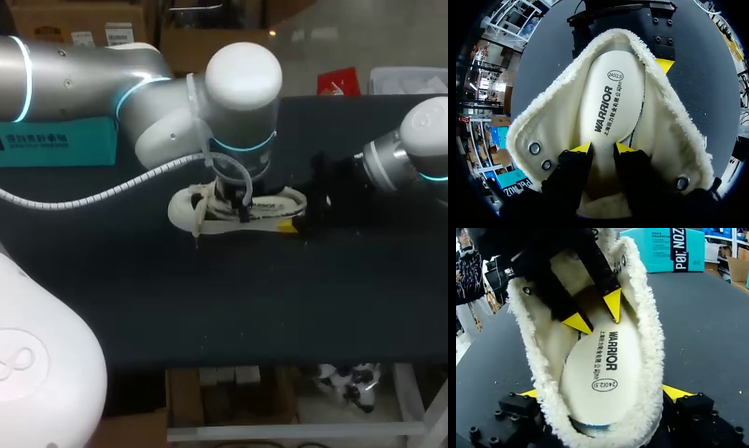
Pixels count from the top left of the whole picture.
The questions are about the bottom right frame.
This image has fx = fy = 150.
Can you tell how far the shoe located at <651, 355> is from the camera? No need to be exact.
The camera is separated from the shoe located at <651, 355> by 3 inches.
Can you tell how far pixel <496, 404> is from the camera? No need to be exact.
The camera is separated from pixel <496, 404> by 4 inches.
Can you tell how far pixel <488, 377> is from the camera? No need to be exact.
The camera is separated from pixel <488, 377> by 6 inches.
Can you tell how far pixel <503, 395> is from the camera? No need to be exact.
The camera is separated from pixel <503, 395> by 5 inches.
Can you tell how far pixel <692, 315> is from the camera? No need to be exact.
The camera is separated from pixel <692, 315> by 7 inches.
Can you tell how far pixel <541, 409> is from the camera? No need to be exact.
The camera is separated from pixel <541, 409> by 3 inches.
